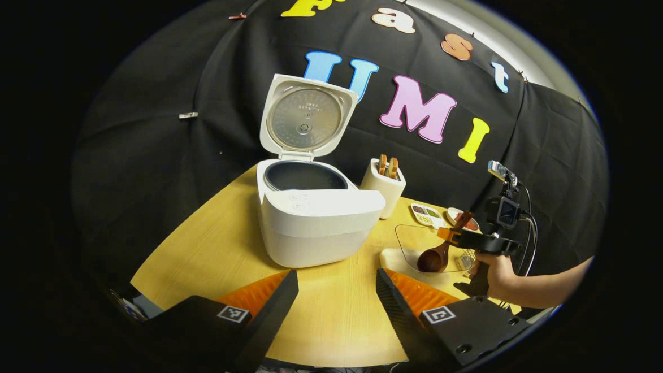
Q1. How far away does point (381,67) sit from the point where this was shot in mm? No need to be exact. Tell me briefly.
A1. Along the camera's viewing axis, point (381,67) is 632mm out.

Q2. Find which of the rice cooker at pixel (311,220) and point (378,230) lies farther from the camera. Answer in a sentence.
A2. Measured from the camera, the farther of the rice cooker at pixel (311,220) and point (378,230) is point (378,230).

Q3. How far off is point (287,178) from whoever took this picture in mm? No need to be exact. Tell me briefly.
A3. The camera depth at point (287,178) is 483mm.

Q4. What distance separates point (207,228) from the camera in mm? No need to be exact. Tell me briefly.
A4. Measured from the camera, point (207,228) is 369mm away.

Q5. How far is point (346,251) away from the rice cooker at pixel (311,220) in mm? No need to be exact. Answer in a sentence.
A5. The actual distance between point (346,251) and the rice cooker at pixel (311,220) is close to 154mm.

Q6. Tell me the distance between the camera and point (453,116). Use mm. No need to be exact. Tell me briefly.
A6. Looking through the camera, point (453,116) is about 716mm away.

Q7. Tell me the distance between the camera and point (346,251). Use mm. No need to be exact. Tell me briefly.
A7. The camera sees point (346,251) at a depth of 361mm.

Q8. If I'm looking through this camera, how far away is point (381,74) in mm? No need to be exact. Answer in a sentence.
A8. Relative to the camera, point (381,74) sits at a depth of 652mm.

